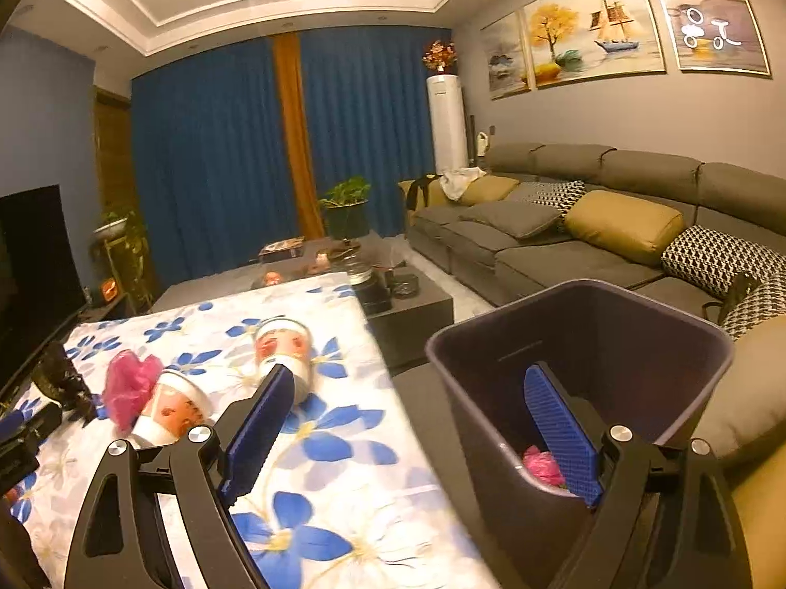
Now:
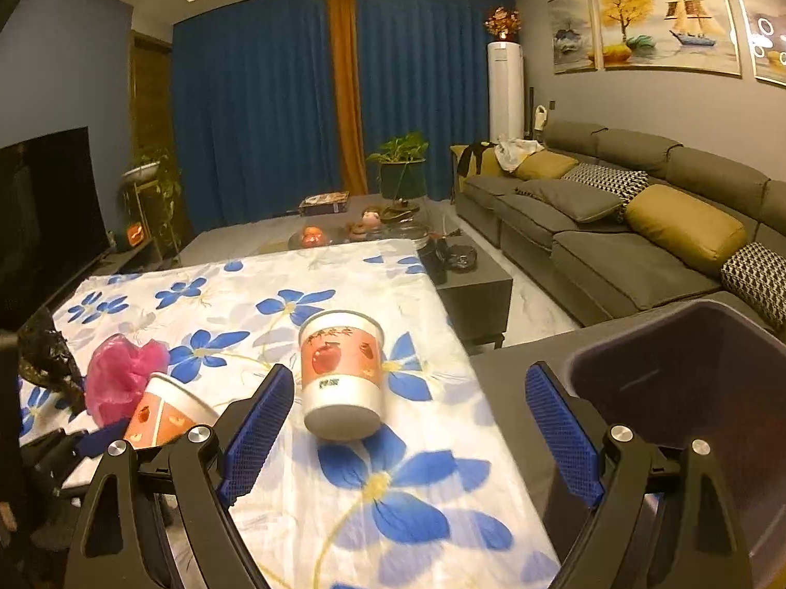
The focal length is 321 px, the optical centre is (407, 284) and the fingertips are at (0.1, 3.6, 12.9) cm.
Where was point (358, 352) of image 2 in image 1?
[290, 343]
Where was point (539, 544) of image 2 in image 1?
[417, 461]
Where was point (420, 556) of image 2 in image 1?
[332, 470]
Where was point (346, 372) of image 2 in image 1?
[281, 353]
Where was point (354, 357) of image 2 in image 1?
[287, 346]
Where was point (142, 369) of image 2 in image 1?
[145, 375]
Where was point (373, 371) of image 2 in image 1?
[301, 354]
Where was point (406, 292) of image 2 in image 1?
[337, 311]
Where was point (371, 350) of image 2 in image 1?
[300, 341]
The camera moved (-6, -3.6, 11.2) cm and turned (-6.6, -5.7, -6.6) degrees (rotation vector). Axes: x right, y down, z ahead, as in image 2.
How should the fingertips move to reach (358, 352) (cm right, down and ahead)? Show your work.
Same point in image 1: (290, 343)
Lens distortion: small
Corrected for the turn = (290, 343) rotated by (6.6, 5.7, 6.6) degrees = (323, 293)
Parallax in y = 293 - 352 = -59 px
Pixels from centre = 293 - 284 = 9 px
Depth = (focal length × move down - pixels from centre × move ahead) / parallax = (321 × (-3.6) - 9 × 11.2) / (-59) = (-1155.6 - 100.8) / (-59) = -1256.4 / (-59) = 21.3 cm
Right of the camera = (x - centre x) × depth / focal length = (358 - 407) × 21.3 / 321 = -3.3 cm
Down from the camera = (y - centre y) × depth / focal length = (352 - 284) × 21.3 / 321 = 4.5 cm
Offset = (right, down, depth) - fingertips = (-3.3, 4.5, 21.3) - (0.1, 3.6, 12.9) = (-3.4, 0.9, 8.4) cm
Would the fingertips close on that exact spot? no
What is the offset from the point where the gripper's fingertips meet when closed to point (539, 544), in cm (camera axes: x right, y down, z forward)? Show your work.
Same point in image 1: (417, 461)
Lens distortion: too large to triangulate
Depth ≈ 12.7 cm
Right of the camera ≈ 7.6 cm
Down from the camera ≈ 15.0 cm
Offset = (right, down, depth) - fingertips = (7.6, 15.0, 12.7) - (0.1, 3.6, 12.9) = (7.5, 11.4, -0.2) cm
Would the fingertips close on that exact spot? no
